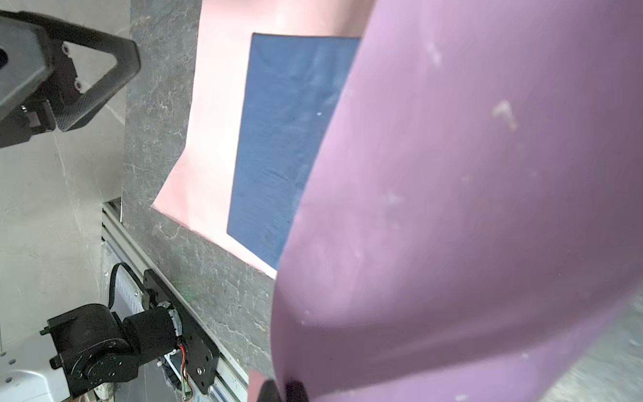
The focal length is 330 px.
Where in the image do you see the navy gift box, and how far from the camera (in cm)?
(280, 134), 19.5 cm

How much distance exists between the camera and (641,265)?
169mm

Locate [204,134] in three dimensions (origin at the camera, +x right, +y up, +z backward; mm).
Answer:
(-141, 73, -374)

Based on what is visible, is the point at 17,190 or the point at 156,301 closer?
the point at 156,301

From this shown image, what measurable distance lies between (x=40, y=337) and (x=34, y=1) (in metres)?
0.45

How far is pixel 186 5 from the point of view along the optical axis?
37.5 centimetres

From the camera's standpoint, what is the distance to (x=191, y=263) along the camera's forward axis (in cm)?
41.7

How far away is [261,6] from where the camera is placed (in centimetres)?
30.0

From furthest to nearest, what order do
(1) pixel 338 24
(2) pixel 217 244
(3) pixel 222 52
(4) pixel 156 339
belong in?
(4) pixel 156 339 > (2) pixel 217 244 > (3) pixel 222 52 > (1) pixel 338 24

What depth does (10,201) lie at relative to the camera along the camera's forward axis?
1.622 feet

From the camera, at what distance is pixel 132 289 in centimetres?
53.2

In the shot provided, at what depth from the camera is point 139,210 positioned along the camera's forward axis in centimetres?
50.6

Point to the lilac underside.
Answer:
(492,171)

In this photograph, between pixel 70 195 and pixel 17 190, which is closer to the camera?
pixel 17 190

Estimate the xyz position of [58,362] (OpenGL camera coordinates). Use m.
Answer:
(-0.271, -0.156, -0.303)

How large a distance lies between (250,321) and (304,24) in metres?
0.28

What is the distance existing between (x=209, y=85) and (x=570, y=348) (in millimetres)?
366

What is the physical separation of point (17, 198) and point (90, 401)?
16.59 inches

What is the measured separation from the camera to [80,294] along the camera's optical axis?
63.9 cm
